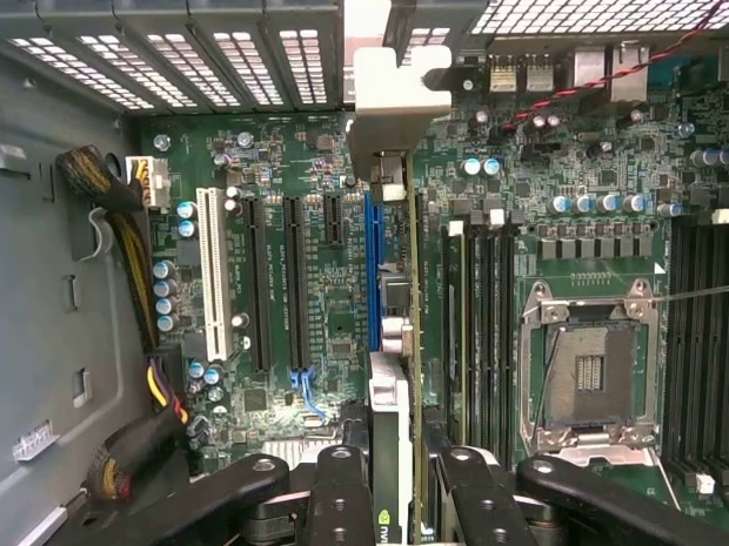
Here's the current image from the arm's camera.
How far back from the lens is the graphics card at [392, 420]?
Maybe 13.1 cm.
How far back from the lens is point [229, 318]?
Maybe 23.9 cm.
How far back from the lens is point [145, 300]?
Maybe 23.1 cm.
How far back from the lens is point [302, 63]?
Maybe 16.9 cm.
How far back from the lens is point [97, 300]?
Maybe 20.0 cm.
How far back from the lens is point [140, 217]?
Maybe 22.6 cm.
